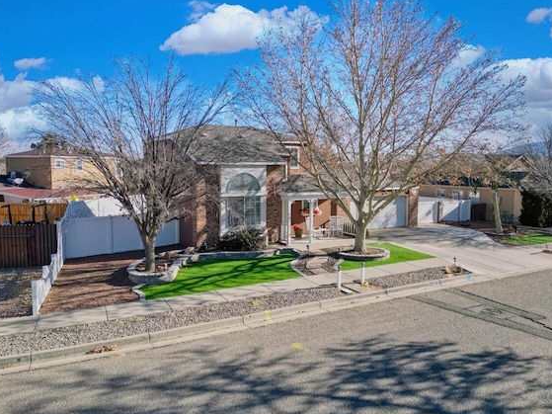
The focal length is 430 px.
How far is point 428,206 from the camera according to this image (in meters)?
28.1

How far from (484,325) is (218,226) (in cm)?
1215

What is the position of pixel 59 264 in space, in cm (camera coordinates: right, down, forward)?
(-757, 201, 1511)

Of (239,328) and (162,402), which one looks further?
(239,328)

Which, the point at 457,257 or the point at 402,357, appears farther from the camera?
the point at 457,257

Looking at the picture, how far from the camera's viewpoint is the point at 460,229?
2500cm

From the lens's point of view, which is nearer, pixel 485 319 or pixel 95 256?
pixel 485 319

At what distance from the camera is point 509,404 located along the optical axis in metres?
6.21

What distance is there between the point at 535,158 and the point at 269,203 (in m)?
16.8

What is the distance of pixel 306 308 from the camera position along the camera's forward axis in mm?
10913

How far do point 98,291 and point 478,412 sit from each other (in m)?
10.0

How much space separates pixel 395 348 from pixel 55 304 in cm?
843

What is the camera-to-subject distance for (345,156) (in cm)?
1666

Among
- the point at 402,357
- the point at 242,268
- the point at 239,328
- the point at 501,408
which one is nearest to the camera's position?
the point at 501,408

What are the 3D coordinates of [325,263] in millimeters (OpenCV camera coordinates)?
(1803, 2056, 15860)

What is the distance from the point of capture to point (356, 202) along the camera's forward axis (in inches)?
674

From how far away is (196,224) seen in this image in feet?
60.9

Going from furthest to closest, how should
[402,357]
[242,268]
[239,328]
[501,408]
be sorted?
[242,268], [239,328], [402,357], [501,408]

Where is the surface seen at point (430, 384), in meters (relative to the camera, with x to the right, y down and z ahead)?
(2.41, 2.78, 6.80)

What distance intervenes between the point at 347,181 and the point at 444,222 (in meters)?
11.0

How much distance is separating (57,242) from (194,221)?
5.34m

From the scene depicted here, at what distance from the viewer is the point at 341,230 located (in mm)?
22336

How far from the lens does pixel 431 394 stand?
21.3ft
